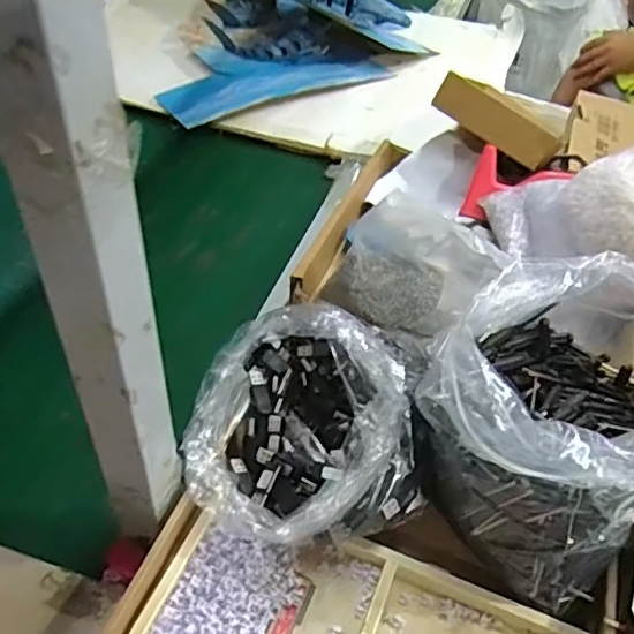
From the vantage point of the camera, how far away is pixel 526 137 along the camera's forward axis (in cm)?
82.4

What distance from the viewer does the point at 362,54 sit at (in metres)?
1.250

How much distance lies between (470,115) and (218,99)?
1.438 feet

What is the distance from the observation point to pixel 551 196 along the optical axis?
2.474ft

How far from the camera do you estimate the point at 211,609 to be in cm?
50.0

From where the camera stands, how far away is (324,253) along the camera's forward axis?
79.2 cm

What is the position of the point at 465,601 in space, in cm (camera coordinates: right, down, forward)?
(12.2, 23.4, 53.4)

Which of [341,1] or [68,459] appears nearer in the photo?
[68,459]

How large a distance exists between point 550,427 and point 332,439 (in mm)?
197

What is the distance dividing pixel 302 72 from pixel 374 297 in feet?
2.075

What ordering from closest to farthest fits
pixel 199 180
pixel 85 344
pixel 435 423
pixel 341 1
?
1. pixel 85 344
2. pixel 435 423
3. pixel 199 180
4. pixel 341 1

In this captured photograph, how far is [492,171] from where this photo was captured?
2.783 feet

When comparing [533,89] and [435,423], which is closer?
[435,423]

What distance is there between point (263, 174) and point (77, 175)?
724 mm

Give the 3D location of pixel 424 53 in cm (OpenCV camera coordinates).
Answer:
(20.9, -51.0, 125.8)

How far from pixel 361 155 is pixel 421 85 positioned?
25.0 cm

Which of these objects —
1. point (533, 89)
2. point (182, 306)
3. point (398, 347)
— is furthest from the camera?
point (533, 89)

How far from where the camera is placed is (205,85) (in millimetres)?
1097

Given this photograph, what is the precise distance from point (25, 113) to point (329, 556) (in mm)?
422

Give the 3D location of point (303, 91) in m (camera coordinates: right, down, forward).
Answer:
(-0.023, -0.385, 1.109)

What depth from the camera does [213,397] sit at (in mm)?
563

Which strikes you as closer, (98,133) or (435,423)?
(98,133)

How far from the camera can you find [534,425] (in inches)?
17.51
